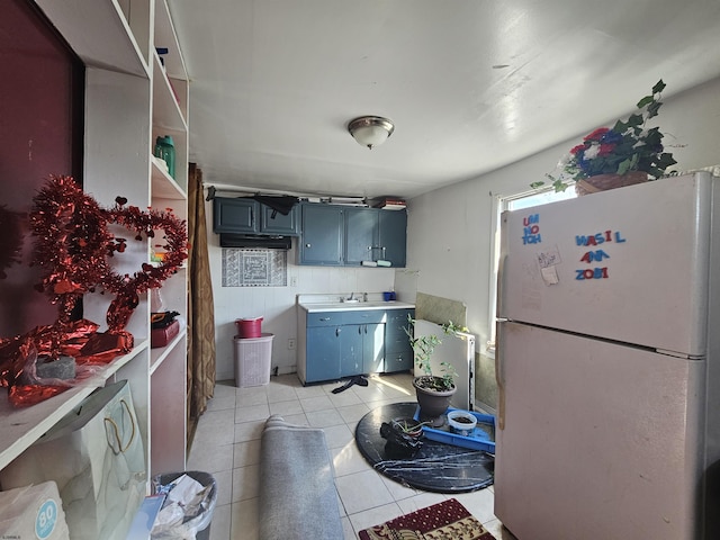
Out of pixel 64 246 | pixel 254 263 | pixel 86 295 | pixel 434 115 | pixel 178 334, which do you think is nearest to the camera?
pixel 64 246

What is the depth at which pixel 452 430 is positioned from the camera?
2.33m

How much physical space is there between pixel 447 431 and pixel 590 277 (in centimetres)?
176

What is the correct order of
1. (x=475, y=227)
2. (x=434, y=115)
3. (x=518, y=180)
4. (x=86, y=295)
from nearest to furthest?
(x=86, y=295) → (x=434, y=115) → (x=518, y=180) → (x=475, y=227)

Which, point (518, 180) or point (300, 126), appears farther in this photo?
point (518, 180)

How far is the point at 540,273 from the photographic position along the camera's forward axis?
1.32 m

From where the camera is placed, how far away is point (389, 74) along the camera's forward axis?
1.40 m

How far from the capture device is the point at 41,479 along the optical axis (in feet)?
1.82

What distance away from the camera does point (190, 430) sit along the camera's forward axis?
2.36m

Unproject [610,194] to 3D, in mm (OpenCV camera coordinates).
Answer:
(921, -280, 1090)

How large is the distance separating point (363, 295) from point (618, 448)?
127 inches

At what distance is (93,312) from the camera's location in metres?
0.86

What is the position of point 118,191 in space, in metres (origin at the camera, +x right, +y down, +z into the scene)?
(-0.69, -0.22, 0.85)

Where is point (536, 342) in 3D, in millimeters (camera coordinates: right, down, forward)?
(798, 329, 1342)

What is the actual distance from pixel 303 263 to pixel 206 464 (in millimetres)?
2145

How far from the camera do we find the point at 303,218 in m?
3.55

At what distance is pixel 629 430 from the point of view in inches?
40.2

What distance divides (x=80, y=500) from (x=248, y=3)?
146cm

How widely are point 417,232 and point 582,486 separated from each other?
118 inches

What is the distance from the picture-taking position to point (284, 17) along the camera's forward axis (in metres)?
1.09

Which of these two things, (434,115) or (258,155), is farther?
(258,155)

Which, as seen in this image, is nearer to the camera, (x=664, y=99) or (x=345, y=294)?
(x=664, y=99)

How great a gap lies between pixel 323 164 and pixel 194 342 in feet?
6.19
